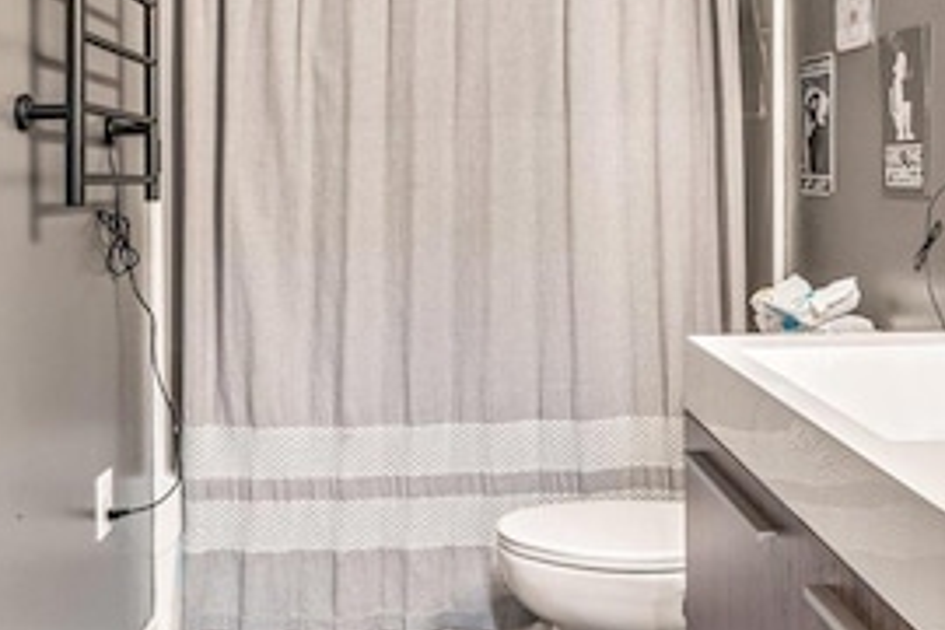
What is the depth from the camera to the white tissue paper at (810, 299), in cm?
206.6
